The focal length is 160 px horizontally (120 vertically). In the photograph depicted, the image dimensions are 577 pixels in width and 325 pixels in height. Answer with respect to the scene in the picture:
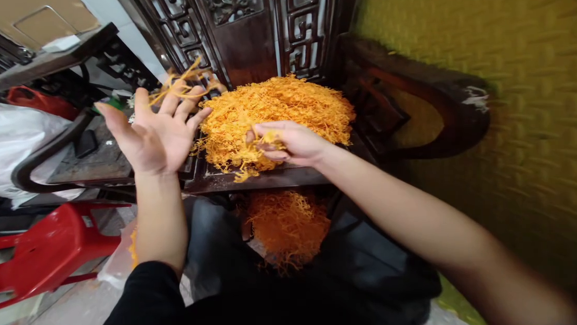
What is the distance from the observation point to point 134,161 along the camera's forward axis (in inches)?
5.57

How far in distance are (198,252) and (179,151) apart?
275mm

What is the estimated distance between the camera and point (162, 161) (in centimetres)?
17.2

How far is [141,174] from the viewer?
164 millimetres

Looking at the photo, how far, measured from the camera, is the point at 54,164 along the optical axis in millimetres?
334

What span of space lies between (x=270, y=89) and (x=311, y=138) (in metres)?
0.356

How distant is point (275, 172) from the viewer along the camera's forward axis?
54.6 centimetres

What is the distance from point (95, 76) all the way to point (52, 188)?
0.609 meters

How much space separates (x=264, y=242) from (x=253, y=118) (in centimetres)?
55.3

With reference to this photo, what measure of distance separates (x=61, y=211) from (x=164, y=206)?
0.843 meters

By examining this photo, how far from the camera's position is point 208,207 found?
1.094 feet

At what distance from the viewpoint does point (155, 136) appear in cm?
16.2

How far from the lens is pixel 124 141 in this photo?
0.121m

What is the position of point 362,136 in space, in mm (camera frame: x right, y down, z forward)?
(205, -106, 583)

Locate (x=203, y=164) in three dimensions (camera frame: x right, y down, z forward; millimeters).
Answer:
(-301, 14, 537)

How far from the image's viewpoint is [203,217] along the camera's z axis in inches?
12.15

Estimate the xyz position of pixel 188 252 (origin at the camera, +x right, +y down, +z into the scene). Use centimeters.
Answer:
(-19.0, 23.3, 28.9)

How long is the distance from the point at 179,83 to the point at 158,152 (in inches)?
5.31
